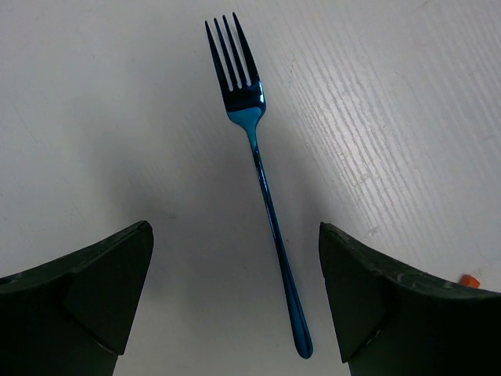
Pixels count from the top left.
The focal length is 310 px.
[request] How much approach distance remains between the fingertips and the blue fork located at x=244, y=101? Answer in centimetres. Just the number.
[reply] 7.3
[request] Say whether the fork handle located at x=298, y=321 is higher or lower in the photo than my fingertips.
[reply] lower
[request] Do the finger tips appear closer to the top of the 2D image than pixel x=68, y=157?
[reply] no
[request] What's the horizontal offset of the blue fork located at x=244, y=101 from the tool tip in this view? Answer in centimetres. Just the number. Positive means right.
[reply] 0.5
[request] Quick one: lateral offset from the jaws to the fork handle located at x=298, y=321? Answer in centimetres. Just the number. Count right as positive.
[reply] 4.2
